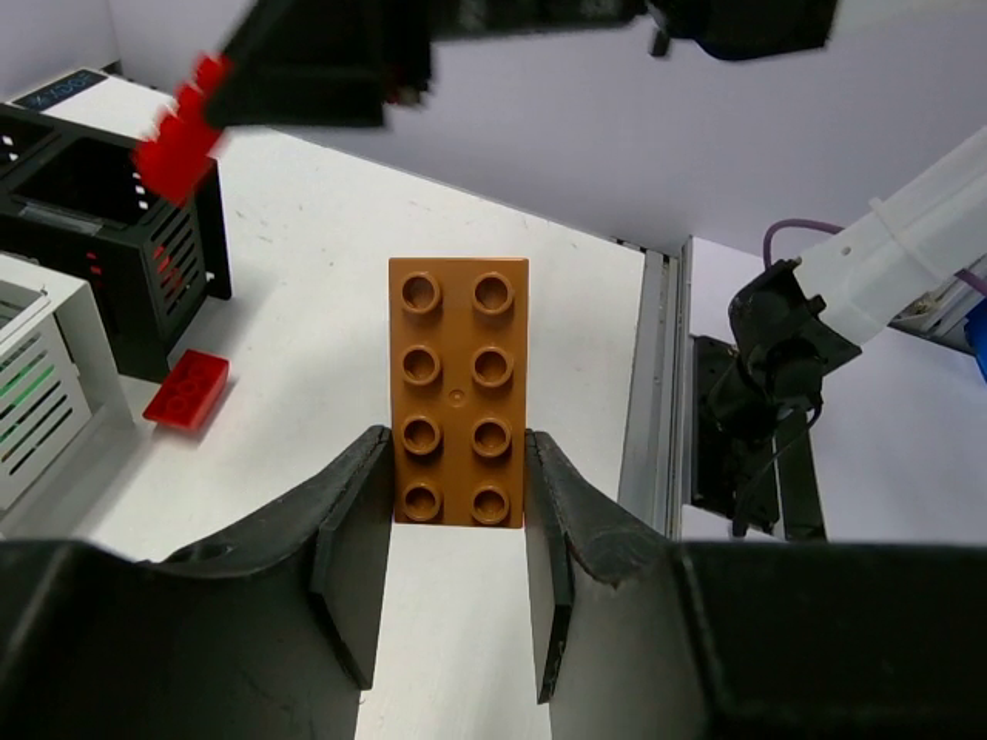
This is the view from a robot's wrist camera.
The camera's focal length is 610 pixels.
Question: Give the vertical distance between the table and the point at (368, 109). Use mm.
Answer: 249

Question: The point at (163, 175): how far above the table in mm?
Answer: 208

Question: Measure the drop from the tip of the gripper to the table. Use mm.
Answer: 259

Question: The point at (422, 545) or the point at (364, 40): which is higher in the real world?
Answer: point at (364, 40)

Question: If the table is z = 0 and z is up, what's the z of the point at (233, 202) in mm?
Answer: 0

